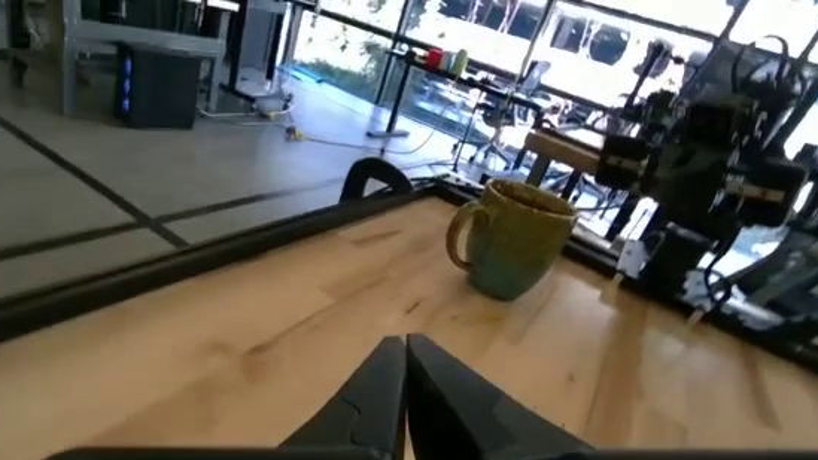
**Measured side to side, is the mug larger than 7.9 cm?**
yes

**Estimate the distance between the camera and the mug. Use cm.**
around 47.1 cm

